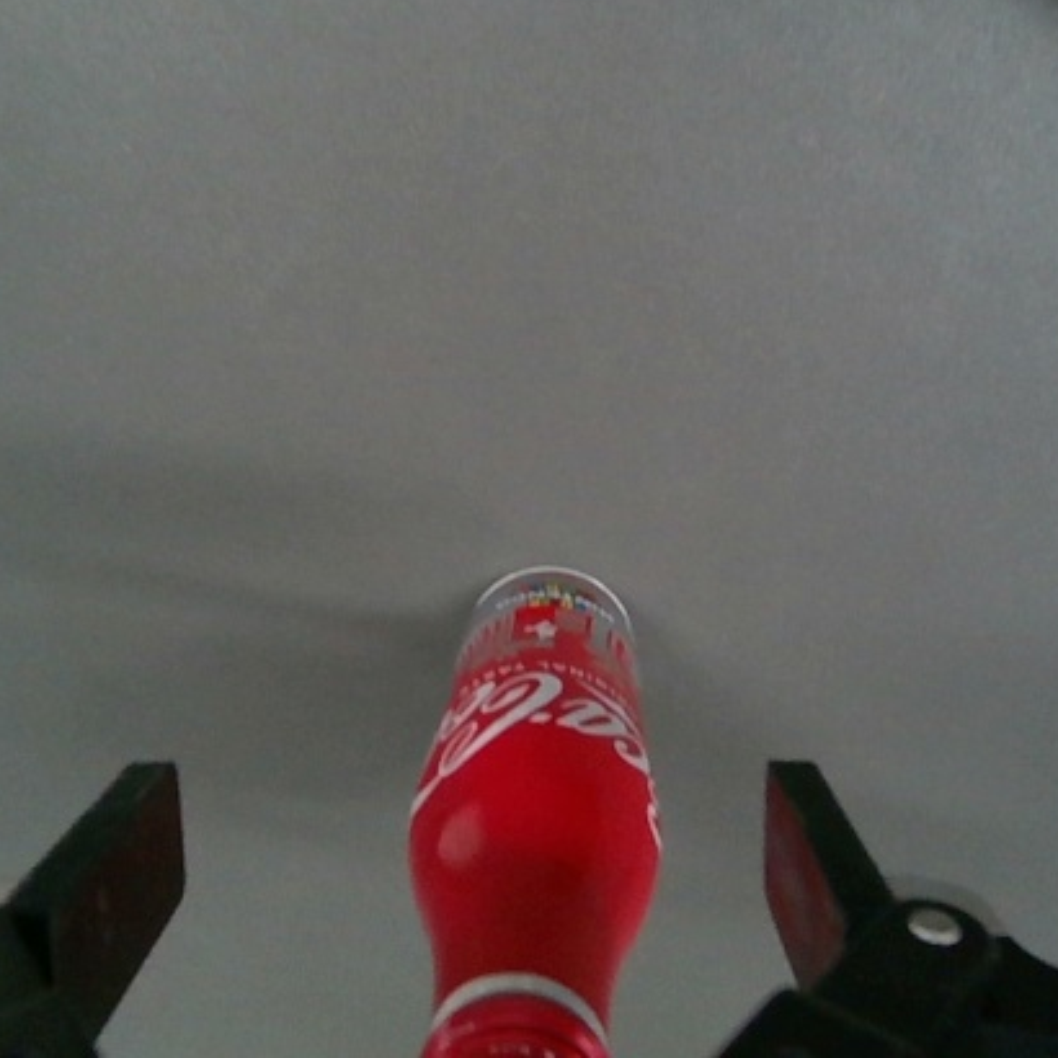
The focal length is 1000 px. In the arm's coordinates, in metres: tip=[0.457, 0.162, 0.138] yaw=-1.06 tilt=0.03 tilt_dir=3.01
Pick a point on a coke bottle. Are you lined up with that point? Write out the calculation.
Coke bottle: pixel (532, 811)
Going straight down, the gripper lands at: (506, 536)
Offset right in the image ≈ 0.010 m
Offset up in the image ≈ -0.022 m
Image right, in the arm's axes = (cos(yaw), sin(yaw)) = (cos(-1.06), sin(-1.06)) = (0.489, -0.872)
Image up, in the arm's axes = (-sin(yaw), cos(yaw)) = (0.872, 0.489)
Move = offset right * image right + offset up * image up = 0.010 * (0.489, -0.872) + (-0.022) * (0.872, 0.489) = (-0.014, -0.019) m
Goal = tip + move = (0.457, 0.162) + (-0.014, -0.019) = (0.443, 0.143) m
Length of the move = sqrt((-0.014)^2 + (-0.019)^2) = 0.024 m
Lined up (within 0.02 m)? 0.024 >= 0.02, so no
